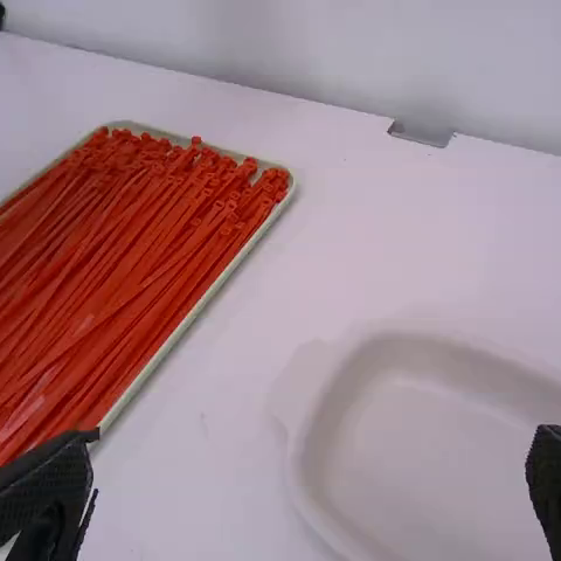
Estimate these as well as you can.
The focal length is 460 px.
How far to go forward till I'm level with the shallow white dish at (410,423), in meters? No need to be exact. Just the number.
0.16
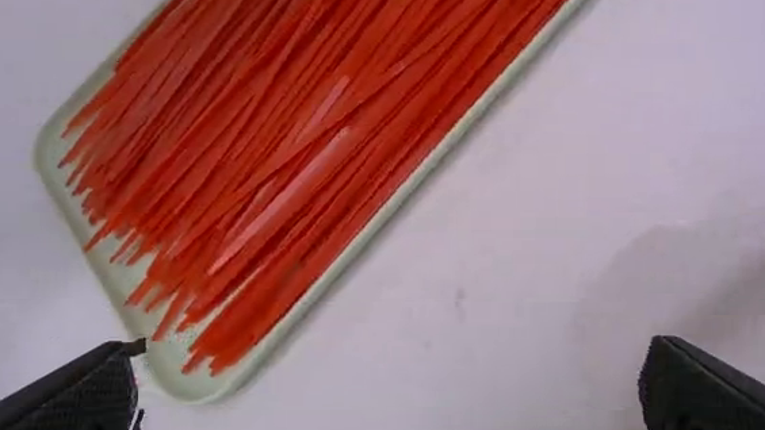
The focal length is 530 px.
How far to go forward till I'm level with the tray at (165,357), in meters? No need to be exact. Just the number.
0.14
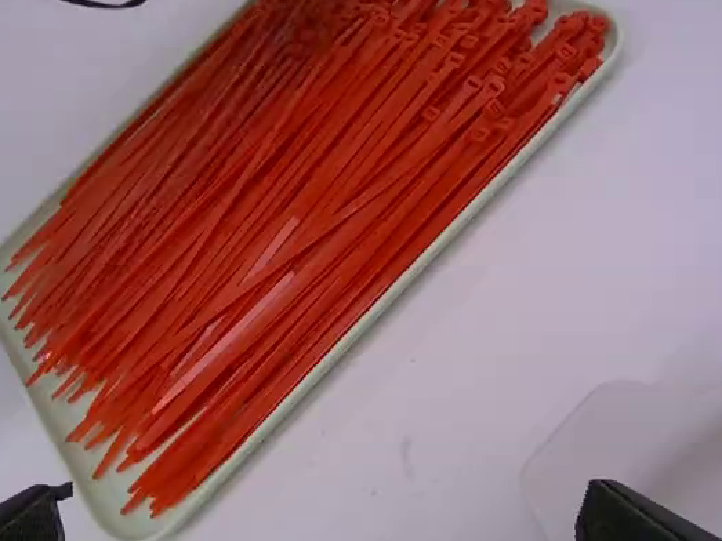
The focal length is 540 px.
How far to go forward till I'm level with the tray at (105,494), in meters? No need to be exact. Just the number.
0.14
